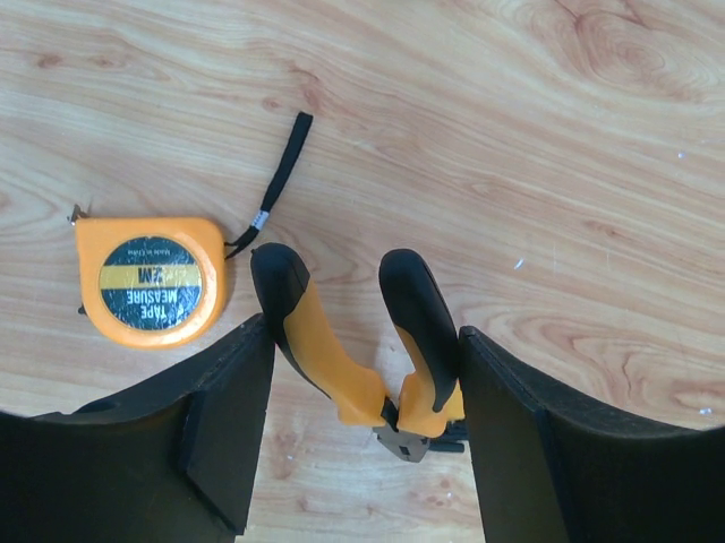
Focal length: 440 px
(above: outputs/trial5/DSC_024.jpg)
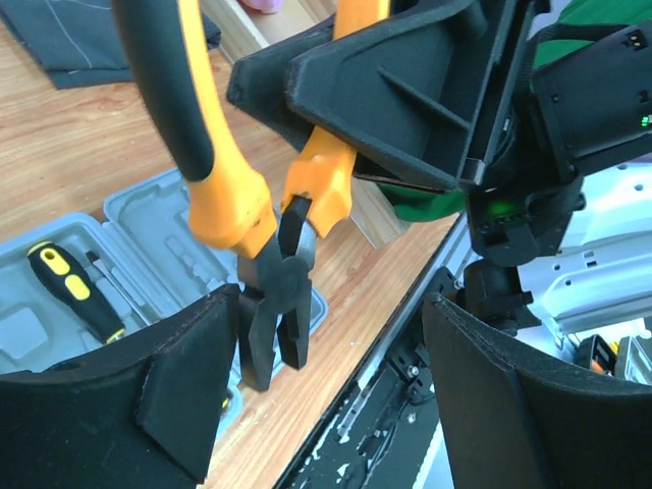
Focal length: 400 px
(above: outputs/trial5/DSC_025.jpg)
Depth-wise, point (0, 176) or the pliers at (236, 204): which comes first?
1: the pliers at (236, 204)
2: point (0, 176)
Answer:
1
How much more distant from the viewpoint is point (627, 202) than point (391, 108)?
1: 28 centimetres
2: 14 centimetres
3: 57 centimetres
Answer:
2
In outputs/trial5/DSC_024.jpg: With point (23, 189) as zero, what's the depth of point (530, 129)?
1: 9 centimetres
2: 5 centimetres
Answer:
2
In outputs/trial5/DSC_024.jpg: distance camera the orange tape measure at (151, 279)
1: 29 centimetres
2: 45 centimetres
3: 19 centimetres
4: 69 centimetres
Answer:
3
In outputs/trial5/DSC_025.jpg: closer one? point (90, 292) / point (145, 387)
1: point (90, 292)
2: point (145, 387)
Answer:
2
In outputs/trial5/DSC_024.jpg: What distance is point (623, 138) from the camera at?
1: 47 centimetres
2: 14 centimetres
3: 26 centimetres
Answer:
3
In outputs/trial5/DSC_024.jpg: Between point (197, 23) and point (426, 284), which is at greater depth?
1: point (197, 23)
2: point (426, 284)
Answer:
1
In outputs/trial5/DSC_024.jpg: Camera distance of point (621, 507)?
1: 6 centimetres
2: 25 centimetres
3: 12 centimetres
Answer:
1
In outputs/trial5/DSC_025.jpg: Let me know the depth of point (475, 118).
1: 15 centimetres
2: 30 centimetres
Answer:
1
